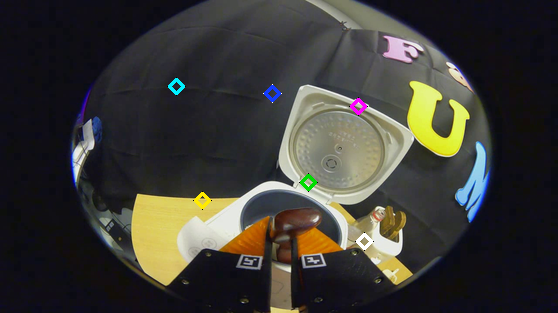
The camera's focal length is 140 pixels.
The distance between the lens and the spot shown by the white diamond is 226 mm.
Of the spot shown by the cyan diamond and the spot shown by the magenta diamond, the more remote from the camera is the spot shown by the cyan diamond.
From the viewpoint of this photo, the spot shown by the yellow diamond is 510 mm away.
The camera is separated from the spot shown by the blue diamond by 647 mm.
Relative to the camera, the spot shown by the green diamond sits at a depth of 313 mm.
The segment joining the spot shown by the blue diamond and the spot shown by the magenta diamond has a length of 566 mm.
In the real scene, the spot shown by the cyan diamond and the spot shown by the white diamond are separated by 948 mm, point to point.
